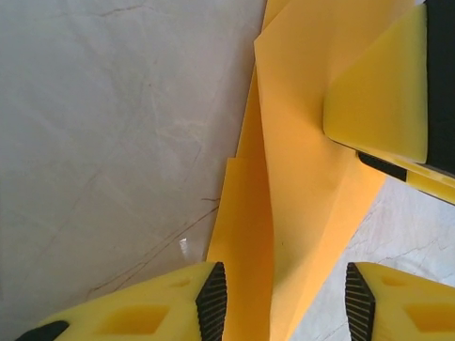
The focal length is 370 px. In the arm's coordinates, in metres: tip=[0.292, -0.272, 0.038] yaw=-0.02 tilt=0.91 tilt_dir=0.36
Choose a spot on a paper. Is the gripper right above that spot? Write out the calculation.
Paper: pixel (317, 159)
Spot straight below the gripper: (231, 257)
Error right in the picture: about 0.035 m
Error up in the picture: about 0.023 m
Picture right, in the arm's axes = (cos(yaw), sin(yaw)) = (cos(-0.02), sin(-0.02)) = (1.000, -0.020)
Picture up, in the arm's axes = (-sin(yaw), cos(yaw)) = (0.020, 1.000)
Move = error right * picture right + error up * picture up = 0.035 * (1.000, -0.020) + 0.023 * (0.020, 1.000) = (0.035, 0.022) m
Goal = tip + move = (0.292, -0.272) + (0.035, 0.022) = (0.327, -0.250) m
Distance to move = sqrt(0.035^2 + 0.022^2) = 0.041 m
Lined up (within 0.02 m)? 0.041 >= 0.02, so no
